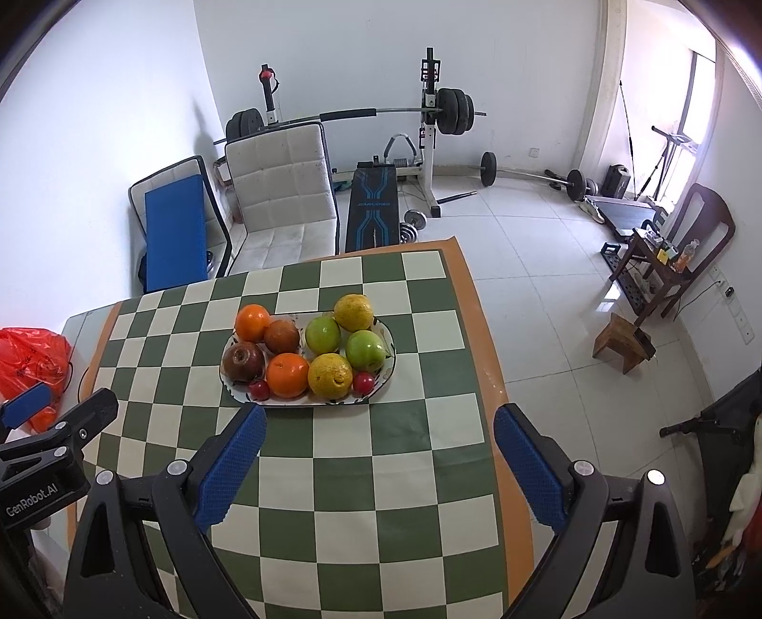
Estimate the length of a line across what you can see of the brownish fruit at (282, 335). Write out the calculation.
Real span ≈ 5.3 cm
Endpoints: (263, 338), (299, 334)
Span in the image = √((299 - 263)² + (338 - 334)²) = 36 px
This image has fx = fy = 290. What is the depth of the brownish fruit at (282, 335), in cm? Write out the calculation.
Depth = focal length · real span / span in the image = 290 · 5.3 / 36 = 42.7 cm
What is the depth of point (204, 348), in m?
0.460
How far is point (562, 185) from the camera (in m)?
2.100
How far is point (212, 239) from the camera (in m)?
1.072
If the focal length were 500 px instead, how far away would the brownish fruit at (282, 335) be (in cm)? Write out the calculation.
Depth = focal length · real span / span in the image = 500 · 5.3 / 36 = 73.6 cm
